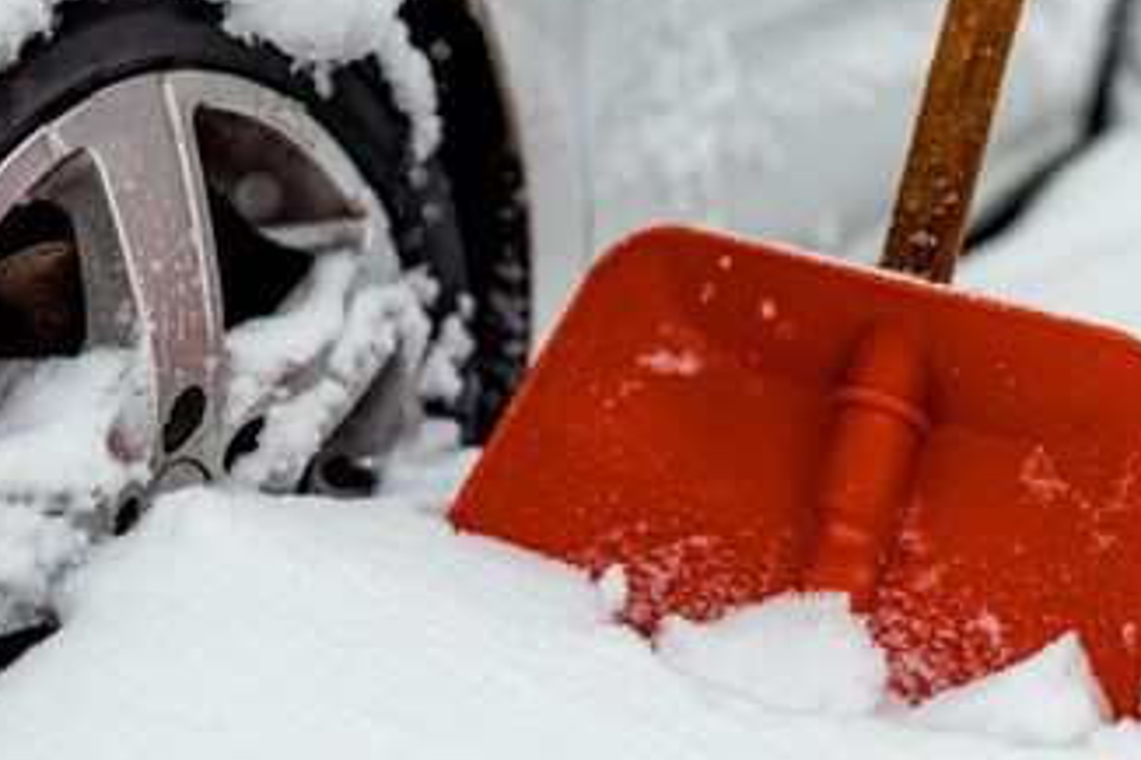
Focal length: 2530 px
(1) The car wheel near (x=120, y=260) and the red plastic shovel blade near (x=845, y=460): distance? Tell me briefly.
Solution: About 0.47 meters apart.
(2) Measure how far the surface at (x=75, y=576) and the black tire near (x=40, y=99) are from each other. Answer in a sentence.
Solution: That's roughly 0.27 meters.
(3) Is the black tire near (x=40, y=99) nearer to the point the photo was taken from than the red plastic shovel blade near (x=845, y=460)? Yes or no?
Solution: Yes.
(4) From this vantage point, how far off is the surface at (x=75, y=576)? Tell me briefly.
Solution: 1.42 meters.
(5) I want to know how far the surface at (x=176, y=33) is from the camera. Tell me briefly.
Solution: Looks like 1.45 meters.
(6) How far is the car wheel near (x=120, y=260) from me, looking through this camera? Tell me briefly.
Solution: Depth: 1.45 meters.
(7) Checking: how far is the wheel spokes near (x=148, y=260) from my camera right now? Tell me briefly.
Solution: About 1.46 meters.
